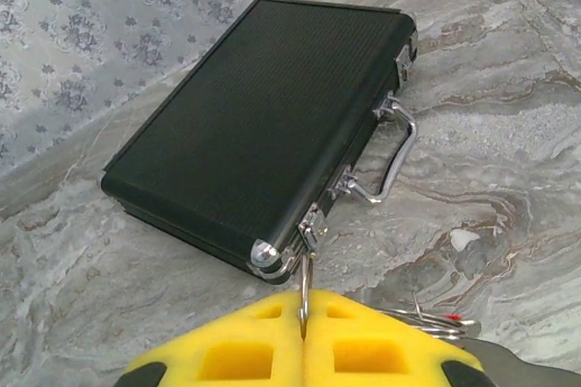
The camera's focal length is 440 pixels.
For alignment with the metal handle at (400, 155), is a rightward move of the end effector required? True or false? true
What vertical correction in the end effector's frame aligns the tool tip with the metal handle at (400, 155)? down by 0.106 m
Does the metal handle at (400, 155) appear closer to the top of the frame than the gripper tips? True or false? true
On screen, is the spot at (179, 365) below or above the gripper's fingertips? below
